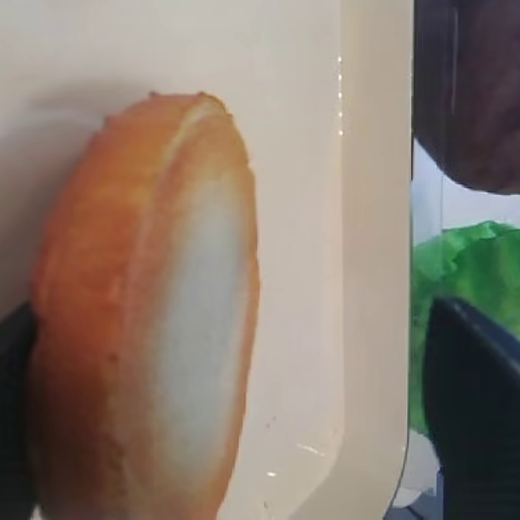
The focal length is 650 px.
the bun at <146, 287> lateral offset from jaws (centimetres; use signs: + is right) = -1.7
